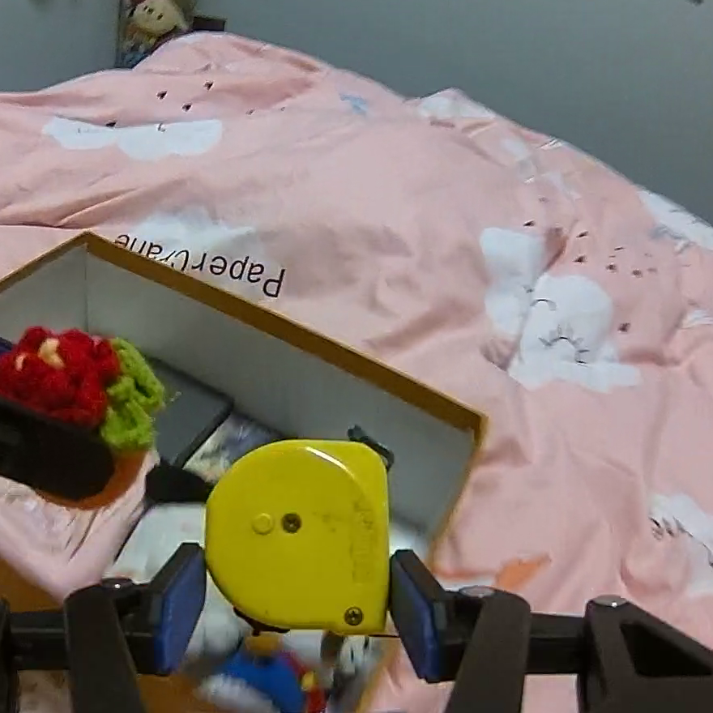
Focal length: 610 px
Q1. Which is farther out, the pink bed cover or the yellow tape measure? Tell me briefly.
A1. Looks like the pink bed cover.

Q2. Width of the yellow tape measure please. Use cm. Answer in a sentence.
A2. I'd put it at 4.5 cm.

